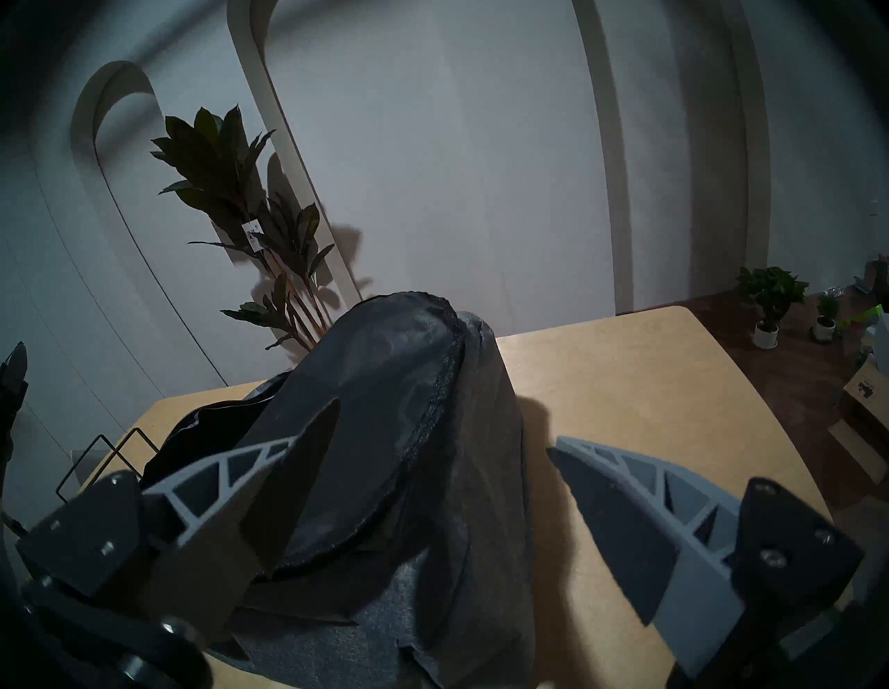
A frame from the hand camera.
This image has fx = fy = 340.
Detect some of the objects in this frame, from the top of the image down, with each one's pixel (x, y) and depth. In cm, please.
tall green leafy plant: [216, 163]; 115.3 cm
dark gray backpack: [406, 563]; 14.0 cm

